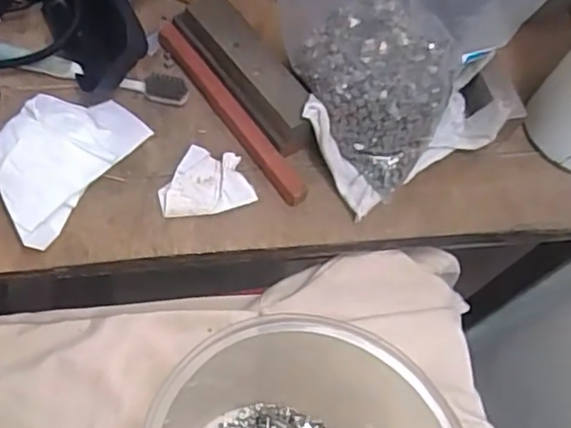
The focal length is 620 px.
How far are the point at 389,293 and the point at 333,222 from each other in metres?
0.056

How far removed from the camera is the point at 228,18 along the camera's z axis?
0.393 metres

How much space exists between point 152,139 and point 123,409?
0.157 metres

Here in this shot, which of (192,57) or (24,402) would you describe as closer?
(24,402)

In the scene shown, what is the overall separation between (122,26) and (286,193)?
133 mm

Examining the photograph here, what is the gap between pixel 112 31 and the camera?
0.359m

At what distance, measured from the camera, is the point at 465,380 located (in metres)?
0.375

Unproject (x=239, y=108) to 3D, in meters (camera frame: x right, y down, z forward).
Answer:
(-0.030, -0.064, 0.383)

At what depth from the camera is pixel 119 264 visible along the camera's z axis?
1.099ft

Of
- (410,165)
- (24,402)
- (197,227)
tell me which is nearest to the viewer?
(24,402)

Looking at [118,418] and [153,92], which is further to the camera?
[153,92]

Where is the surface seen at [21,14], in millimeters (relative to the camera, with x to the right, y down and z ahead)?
(-176, -134, 399)

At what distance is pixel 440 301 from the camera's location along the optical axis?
0.392 meters

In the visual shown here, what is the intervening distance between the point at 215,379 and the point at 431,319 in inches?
5.27

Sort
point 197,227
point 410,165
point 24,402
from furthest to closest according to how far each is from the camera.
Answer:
point 410,165, point 197,227, point 24,402

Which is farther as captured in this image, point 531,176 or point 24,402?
point 531,176

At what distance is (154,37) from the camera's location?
0.409 metres

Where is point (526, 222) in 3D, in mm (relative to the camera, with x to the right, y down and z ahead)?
(135, 6, 390)

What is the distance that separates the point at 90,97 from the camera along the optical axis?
0.363 metres

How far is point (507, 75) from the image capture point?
43.6 centimetres

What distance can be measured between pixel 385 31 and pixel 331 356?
20.4cm

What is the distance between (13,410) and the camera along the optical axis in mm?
301

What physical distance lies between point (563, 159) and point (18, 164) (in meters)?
0.320
